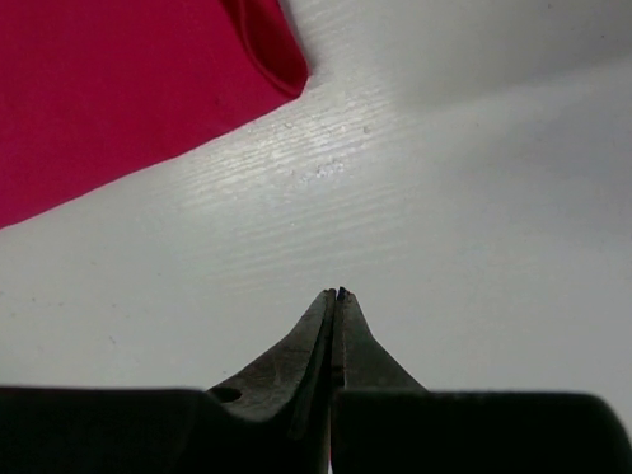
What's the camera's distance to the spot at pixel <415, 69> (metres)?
0.184 m
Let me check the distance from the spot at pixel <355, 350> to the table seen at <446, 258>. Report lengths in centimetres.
14.5 cm
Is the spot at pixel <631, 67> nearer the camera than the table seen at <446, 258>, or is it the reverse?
the spot at pixel <631, 67>
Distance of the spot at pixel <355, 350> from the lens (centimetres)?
9.7 cm
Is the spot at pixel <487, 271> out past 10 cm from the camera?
yep
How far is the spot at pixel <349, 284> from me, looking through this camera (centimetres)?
25.3 cm
